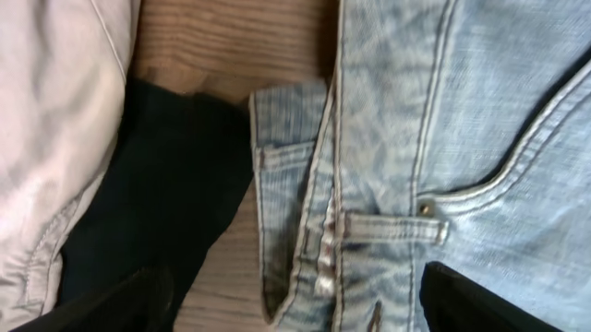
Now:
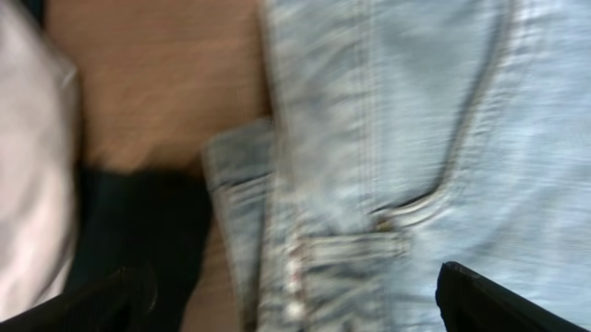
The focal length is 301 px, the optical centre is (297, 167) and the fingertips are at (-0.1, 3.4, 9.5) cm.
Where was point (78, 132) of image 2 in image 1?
[135, 36]
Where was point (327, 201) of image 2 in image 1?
[373, 178]
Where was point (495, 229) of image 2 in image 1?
[547, 230]
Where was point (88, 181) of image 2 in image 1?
[137, 92]
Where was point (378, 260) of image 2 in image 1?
[415, 245]
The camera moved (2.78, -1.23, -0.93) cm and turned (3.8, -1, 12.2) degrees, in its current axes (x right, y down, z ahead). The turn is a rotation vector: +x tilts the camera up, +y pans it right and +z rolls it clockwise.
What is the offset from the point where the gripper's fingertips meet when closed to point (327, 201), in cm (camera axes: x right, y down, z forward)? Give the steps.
Same point in image 1: (373, 178)
Lens distortion: small
With the camera's turn undone = (373, 178) rotated by (-3.8, 1, -12.2) degrees = (382, 181)
Disparity in x = 382 − 327 = 55 px
Pixels from centre = 382 − 297 = 85 px
Depth = (focal length × move right − pixels from centre × move ahead) ÷ disparity = (301 × 2.78 − 85 × (-0.93)) ÷ 55 = (836.78 − (-79.05)) ÷ 55 = 915.83 ÷ 55 = 16.7 cm
Right of the camera = (x − centre x) × depth ÷ focal length = (327 − 297) × 16.7 ÷ 301 = 1.7 cm
Down from the camera = (y − centre y) × depth ÷ focal length = (201 − 167) × 16.7 ÷ 301 = 1.9 cm
Offset = (right, down, depth) − fingertips = (1.7, 1.9, 16.7) − (-0.1, 3.4, 9.5) = (1.8, -1.5, 7.2) cm
If I closed now, would that point be between the fingertips? no
